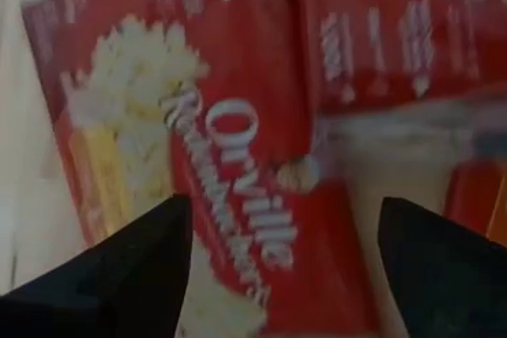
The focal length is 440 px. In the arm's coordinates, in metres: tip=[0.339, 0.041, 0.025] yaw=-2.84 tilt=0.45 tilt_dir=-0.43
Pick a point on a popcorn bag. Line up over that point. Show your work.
Popcorn bag: pixel (162, 37)
Where the gripper would land: (312, 203)
Offset right in the image ≈ -0.046 m
Offset up in the image ≈ 0.050 m
Image right, in the arm's axes = (cos(yaw), sin(yaw)) = (cos(-2.84), sin(-2.84)) = (-0.955, -0.297)
Image up, in the arm's axes = (-sin(yaw), cos(yaw)) = (0.297, -0.955)
Move = offset right × image right + offset up × image up = -0.046 × (-0.955, -0.297) + 0.050 × (0.297, -0.955) = (0.059, -0.034) m
New position = tip + move = (0.339, 0.041) + (0.059, -0.034) = (0.398, 0.007) m
Distance to move = √(0.059² + (-0.034)²) = 0.068 m
Lined up before moving (within 0.02 m)? 0.068 ≥ 0.02, so no
